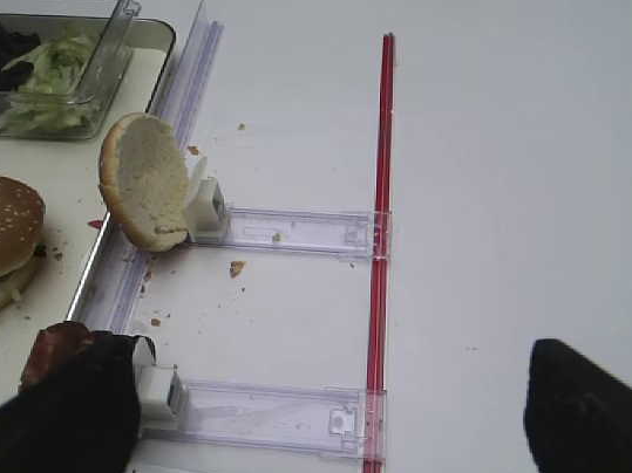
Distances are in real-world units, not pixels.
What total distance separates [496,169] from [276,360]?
0.735 feet

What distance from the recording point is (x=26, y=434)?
0.083 metres

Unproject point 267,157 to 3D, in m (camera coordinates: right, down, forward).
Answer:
(-0.038, -0.062, 0.449)

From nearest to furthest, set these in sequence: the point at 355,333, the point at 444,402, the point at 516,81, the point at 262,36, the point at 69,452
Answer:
1. the point at 69,452
2. the point at 444,402
3. the point at 355,333
4. the point at 516,81
5. the point at 262,36

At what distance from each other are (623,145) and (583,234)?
0.101 meters

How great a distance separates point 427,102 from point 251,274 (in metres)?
0.217

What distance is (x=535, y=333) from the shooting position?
360mm

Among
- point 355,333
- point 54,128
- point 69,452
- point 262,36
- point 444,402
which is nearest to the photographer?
point 69,452

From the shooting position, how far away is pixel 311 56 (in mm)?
518

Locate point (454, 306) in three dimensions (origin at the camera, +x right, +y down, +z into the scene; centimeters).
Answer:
(9.0, 4.5, 37.2)

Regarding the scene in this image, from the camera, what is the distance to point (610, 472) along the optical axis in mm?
87

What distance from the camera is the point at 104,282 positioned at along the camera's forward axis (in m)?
0.387

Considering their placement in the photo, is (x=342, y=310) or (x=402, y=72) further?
(x=402, y=72)

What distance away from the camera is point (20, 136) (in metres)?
0.459

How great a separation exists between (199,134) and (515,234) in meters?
0.256

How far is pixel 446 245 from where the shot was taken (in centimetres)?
39.9

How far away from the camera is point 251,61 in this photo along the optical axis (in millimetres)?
515

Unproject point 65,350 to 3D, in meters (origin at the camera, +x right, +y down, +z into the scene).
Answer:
(-0.124, 0.057, 0.292)

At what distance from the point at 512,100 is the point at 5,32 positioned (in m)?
0.449

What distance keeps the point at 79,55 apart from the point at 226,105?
0.432 ft

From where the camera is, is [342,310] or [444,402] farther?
[342,310]

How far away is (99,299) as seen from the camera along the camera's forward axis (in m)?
0.381

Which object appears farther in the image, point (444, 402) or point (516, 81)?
point (516, 81)
